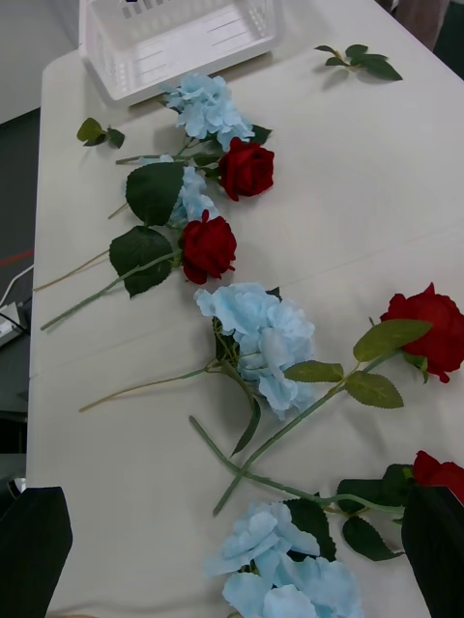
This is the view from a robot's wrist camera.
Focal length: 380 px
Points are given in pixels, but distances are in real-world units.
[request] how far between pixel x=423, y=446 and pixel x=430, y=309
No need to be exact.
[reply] 13 cm.
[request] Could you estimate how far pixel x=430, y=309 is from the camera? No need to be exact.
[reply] 35 cm.
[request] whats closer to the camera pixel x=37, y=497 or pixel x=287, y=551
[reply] Pixel x=37, y=497.
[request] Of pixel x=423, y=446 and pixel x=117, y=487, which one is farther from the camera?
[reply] Pixel x=117, y=487.
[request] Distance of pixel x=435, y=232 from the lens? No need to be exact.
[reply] 46 cm.
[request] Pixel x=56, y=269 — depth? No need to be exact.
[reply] 60 cm.
